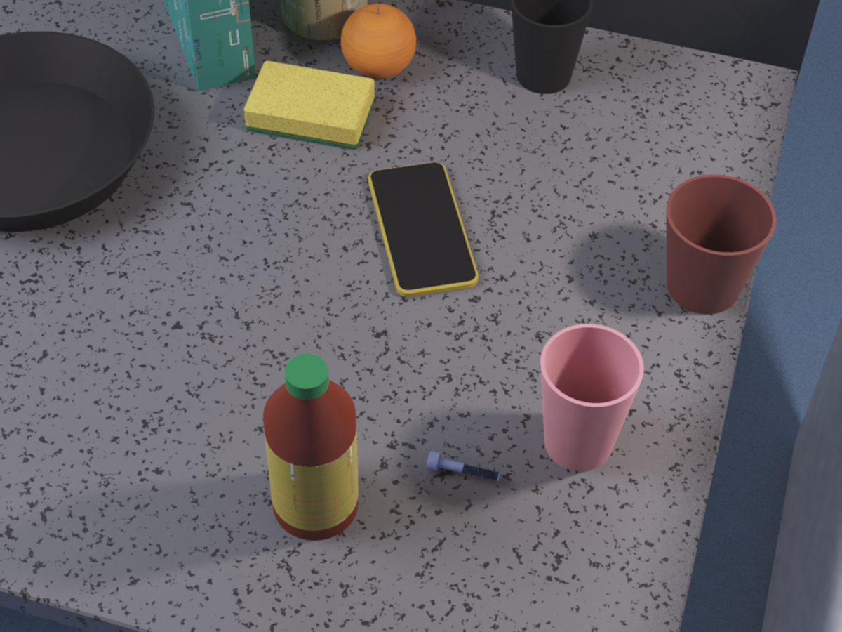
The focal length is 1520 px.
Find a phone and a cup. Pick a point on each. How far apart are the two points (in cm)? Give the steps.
Phone: at (422, 229), depth ~ 134.6 cm
Cup: at (546, 44), depth ~ 141.0 cm
Gap across the image ~ 20.9 cm
Depth gap = 141.0 - 134.6 = 6.4 cm
Straight-line distance = sqrt(gap across the image**2 + depth gap**2) = sqrt(20.9**2 + 6.4**2) = 21.9 cm
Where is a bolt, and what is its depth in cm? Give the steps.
Position in the image: (459, 467)
Opposite edges: (428, 459), (499, 477)
Apparent size = sqrt((499 - 428)**2 + (477 - 459)**2) = 73 px
Physical size ~ 5.7 cm
Depth = focal length * physical size / apparent size = 1520 * 5.7 / 73 = 118.7 cm
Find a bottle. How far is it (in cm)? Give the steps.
Position in the image: (311, 451)
Opposite edges: (266, 448), (356, 445)
Apparent size = sqrt((356 - 266)**2 + (448 - 445)**2) = 90 px
Physical size ~ 6.5 cm
Depth = focal length * physical size / apparent size = 1520 * 6.5 / 90 = 109.8 cm
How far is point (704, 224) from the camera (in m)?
1.311
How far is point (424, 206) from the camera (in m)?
1.364
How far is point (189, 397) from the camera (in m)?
1.238
